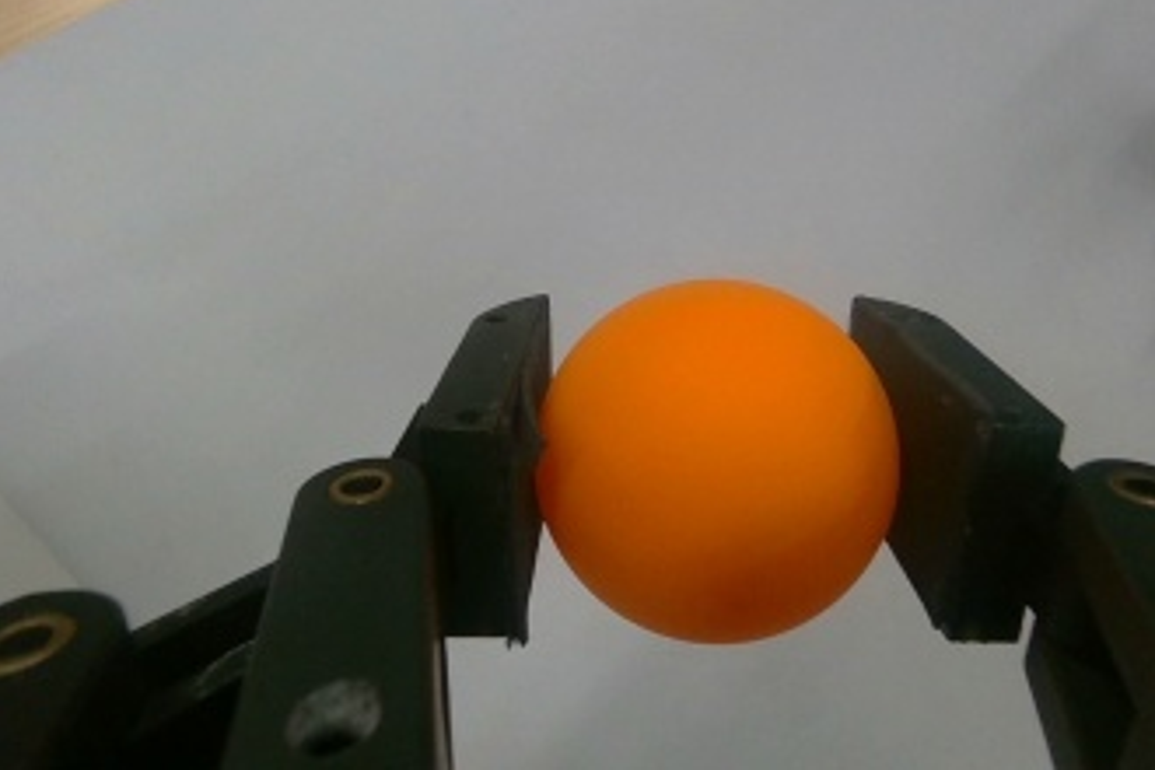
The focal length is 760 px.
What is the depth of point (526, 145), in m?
0.29
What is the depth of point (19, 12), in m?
0.30
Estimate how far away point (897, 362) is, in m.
0.09
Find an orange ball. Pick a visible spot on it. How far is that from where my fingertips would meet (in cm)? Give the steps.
Where the fingertips would meet: at (692, 393), depth ≈ 11.2 cm
Orange ball: at (719, 474), depth ≈ 8.0 cm
Forward = object depth - fingertip depth = 8.0 - 11.2 = -3.2 cm
Right of the fingertips ≈ 0.0 cm
Down from the fingertips ≈ 0.7 cm
Distance = √(forward² + right² + down²) = √((-3.2)² + 0.0² + 0.7²) = 3.3 cm
